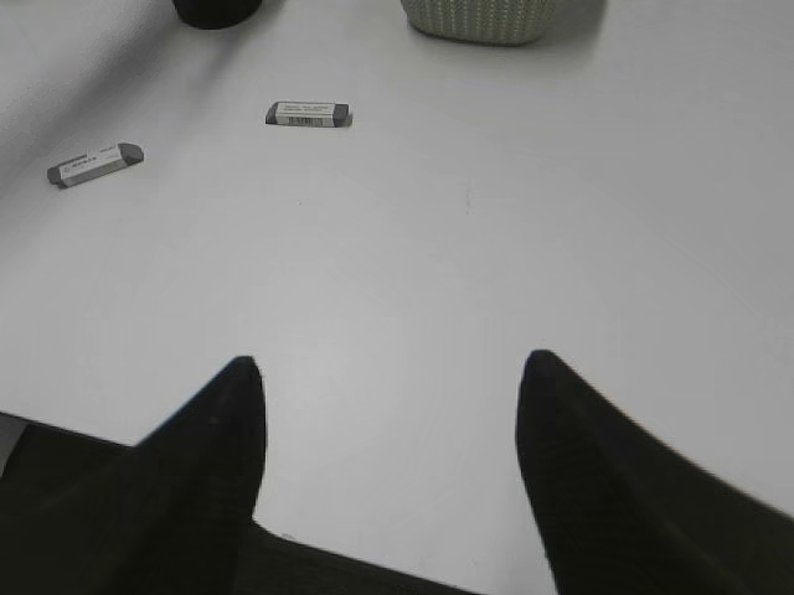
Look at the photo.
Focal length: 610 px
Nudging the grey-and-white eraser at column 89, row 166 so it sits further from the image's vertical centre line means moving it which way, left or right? left
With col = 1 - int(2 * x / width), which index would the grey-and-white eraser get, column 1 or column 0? column 1
